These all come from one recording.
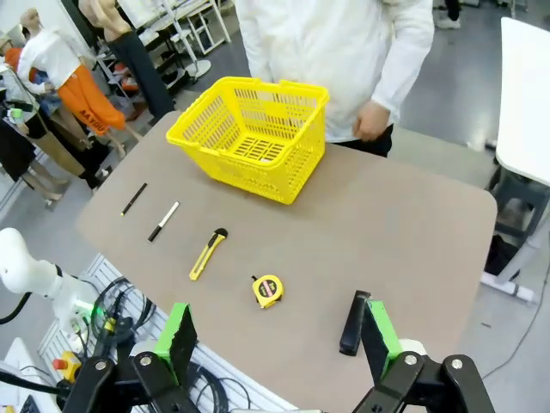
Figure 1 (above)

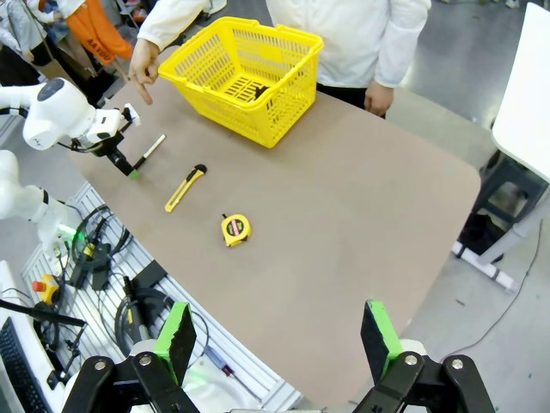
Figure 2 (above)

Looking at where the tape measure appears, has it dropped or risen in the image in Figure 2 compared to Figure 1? Risen.
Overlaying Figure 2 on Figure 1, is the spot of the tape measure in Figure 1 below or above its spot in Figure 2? Below.
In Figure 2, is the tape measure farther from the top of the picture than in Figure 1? No.
